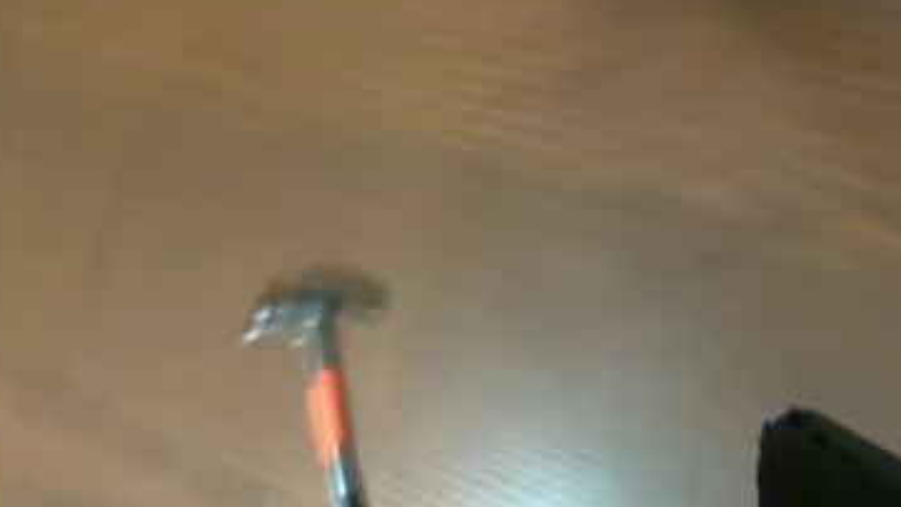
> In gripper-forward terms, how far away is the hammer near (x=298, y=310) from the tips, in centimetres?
26.3 cm
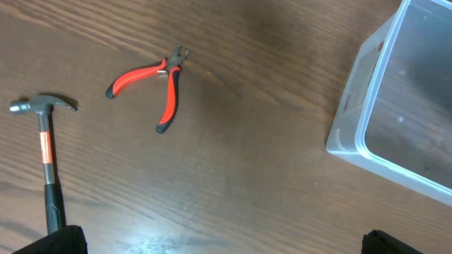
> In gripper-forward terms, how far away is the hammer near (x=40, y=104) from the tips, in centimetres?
23.9 cm
